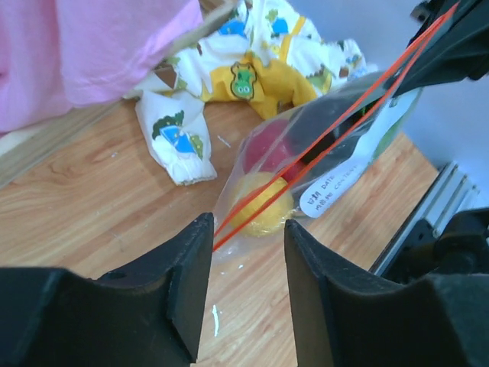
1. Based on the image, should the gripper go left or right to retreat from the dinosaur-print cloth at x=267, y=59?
left
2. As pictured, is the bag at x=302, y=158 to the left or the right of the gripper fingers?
right
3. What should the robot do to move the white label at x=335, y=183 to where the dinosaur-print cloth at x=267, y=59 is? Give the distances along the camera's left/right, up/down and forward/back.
left 37 mm, up 196 mm and forward 236 mm
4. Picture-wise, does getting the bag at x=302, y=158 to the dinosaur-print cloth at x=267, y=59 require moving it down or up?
up
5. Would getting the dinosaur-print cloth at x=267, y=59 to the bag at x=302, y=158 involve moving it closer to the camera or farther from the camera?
closer
